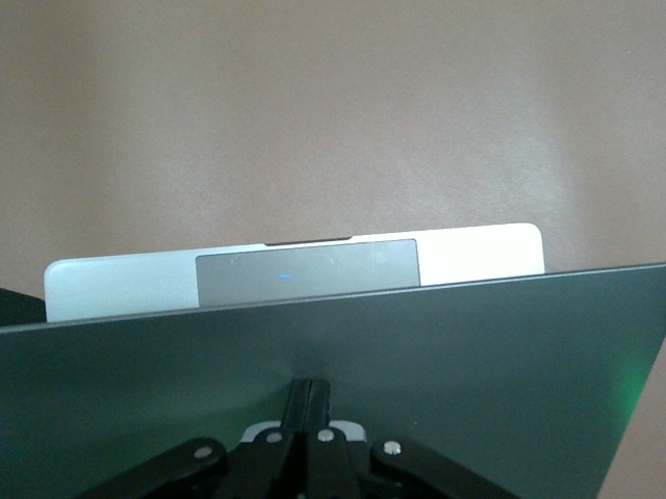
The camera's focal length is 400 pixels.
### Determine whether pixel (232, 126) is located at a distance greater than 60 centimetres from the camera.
no

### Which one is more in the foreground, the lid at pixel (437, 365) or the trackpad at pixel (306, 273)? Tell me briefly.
The nearer one is the lid.

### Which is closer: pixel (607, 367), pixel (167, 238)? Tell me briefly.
Pixel (607, 367) is the nearer one.

